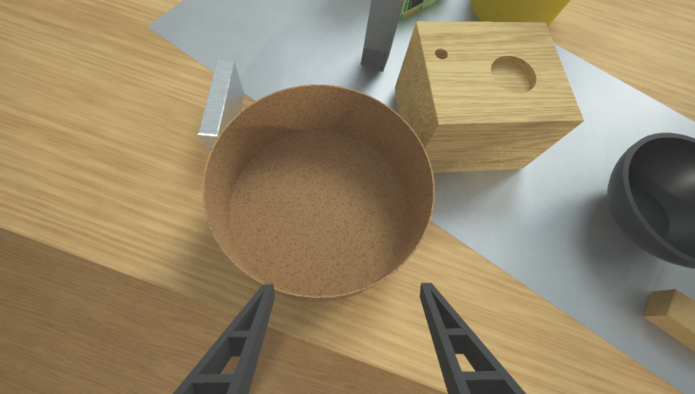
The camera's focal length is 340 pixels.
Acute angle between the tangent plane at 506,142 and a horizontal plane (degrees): 90 degrees
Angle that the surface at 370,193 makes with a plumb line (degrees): 90 degrees
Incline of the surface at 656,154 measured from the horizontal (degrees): 63 degrees
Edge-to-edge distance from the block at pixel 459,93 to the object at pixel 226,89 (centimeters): 14 cm
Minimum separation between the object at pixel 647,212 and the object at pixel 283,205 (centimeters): 15 cm
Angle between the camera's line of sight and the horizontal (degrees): 68 degrees
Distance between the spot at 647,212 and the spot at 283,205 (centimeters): 32 cm
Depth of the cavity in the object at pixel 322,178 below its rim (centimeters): 6 cm
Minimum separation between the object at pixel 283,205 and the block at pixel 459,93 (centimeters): 1 cm
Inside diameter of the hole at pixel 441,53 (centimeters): 1 cm
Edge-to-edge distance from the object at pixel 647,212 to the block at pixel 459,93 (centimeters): 5 cm
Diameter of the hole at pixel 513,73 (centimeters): 3 cm
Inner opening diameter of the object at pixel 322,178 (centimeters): 15 cm
